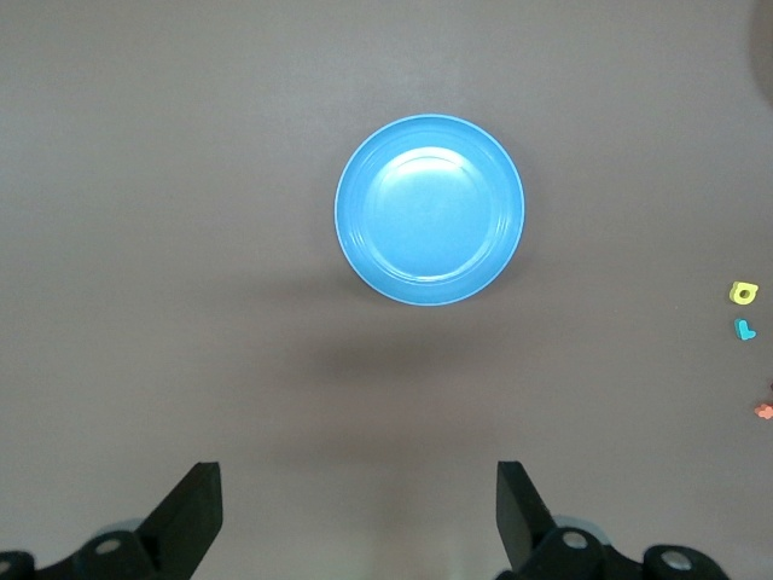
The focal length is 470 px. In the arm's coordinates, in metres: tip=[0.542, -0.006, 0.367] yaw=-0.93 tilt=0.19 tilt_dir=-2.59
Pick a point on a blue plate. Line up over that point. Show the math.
Blue plate: at (430, 193)
Where the gripper would land: (385, 262)
Offset right in the picture ~ 0.050 m
Offset up in the picture ~ 0.072 m
Picture right, in the arm's axes = (cos(yaw), sin(yaw)) = (cos(-0.93), sin(-0.93)) = (0.598, -0.802)
Picture up, in the arm's axes = (-sin(yaw), cos(yaw)) = (0.802, 0.598)
Move = offset right * picture right + offset up * picture up = 0.050 * (0.598, -0.802) + 0.072 * (0.802, 0.598) = (0.088, 0.003) m
Target = tip + move = (0.542, -0.006) + (0.088, 0.003) = (0.630, -0.003) m
Distance to move = sqrt(0.088**2 + 0.003**2) = 0.088 m
Lined up already (within 0.02 m)? 0.088 >= 0.02, so no
